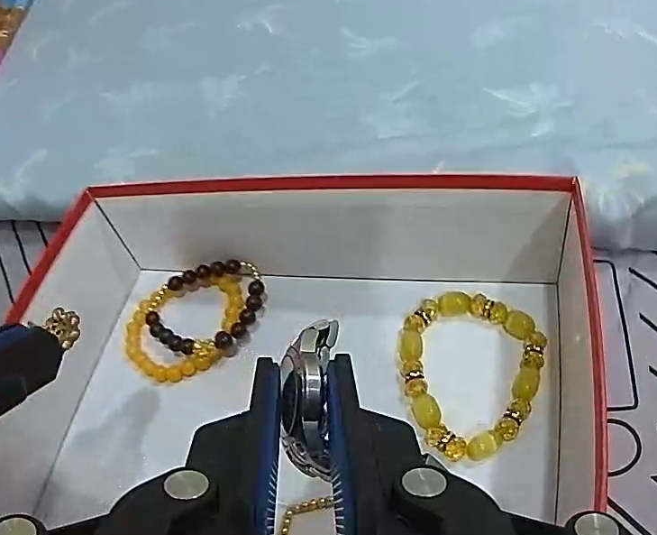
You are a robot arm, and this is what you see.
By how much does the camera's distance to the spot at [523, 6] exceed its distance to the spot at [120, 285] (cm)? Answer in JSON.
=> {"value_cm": 5.0}
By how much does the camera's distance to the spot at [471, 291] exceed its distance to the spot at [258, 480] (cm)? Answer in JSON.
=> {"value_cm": 16.4}
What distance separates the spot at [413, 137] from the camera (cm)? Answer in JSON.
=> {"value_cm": 27.5}
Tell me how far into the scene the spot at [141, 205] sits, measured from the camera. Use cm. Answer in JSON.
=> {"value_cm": 26.0}
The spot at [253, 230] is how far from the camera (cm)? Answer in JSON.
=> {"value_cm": 25.7}
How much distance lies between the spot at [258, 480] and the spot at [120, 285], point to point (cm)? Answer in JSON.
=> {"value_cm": 22.8}
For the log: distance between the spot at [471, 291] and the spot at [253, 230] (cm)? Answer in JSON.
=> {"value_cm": 10.4}
